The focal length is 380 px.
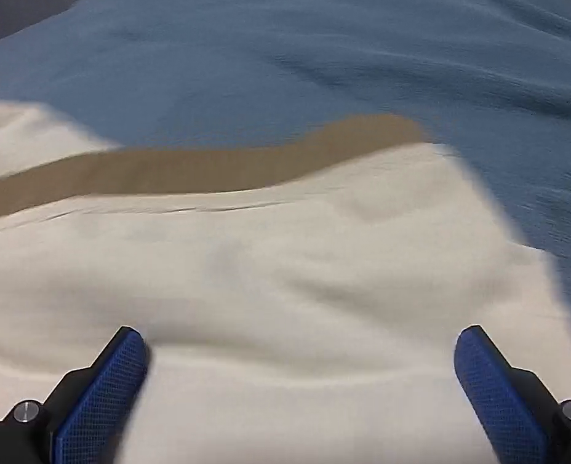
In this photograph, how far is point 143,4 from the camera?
1.611ft

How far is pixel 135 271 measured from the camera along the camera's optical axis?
0.375 feet

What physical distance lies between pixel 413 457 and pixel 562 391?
0.054m

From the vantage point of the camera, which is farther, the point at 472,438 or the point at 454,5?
the point at 454,5

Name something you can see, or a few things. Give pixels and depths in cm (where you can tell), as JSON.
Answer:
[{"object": "blue blanket", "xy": [489, 71], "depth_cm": 23.0}, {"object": "tan band", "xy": [157, 175]}]

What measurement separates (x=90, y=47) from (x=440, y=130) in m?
0.449

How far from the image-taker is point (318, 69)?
0.274 metres

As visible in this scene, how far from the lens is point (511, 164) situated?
18.3 cm

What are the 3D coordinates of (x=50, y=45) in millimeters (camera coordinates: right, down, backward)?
(-401, -311, -486)

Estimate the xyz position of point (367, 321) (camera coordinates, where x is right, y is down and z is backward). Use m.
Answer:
(0.023, 0.026, -0.105)

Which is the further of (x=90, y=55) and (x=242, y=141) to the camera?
(x=90, y=55)

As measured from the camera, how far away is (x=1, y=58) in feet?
1.832

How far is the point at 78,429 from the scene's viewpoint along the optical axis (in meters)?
0.065

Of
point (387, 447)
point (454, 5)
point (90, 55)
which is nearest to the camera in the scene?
point (387, 447)

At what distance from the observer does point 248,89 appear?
0.272 meters

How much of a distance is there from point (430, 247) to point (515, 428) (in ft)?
0.215

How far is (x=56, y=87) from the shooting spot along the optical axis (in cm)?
36.1

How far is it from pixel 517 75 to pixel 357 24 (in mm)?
157
